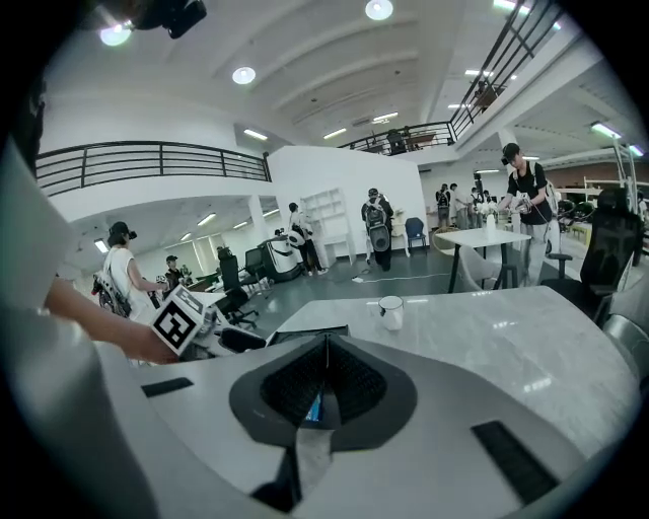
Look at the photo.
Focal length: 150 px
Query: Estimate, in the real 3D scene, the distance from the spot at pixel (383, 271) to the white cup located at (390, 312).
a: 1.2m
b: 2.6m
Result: b: 2.6m
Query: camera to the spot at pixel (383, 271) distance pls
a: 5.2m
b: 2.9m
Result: b: 2.9m
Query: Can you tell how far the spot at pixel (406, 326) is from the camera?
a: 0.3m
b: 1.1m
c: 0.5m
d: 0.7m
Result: c: 0.5m
